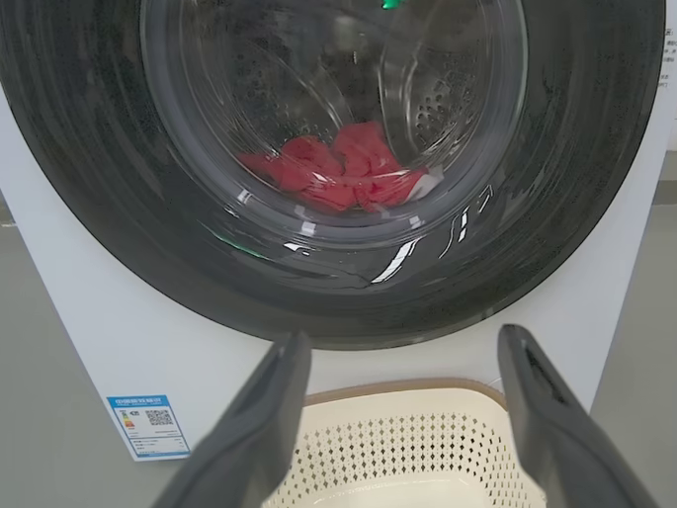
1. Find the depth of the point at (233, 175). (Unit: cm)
It's 47.1 cm away.
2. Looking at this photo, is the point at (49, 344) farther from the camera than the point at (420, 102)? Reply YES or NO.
YES
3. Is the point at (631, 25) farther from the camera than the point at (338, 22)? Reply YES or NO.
NO
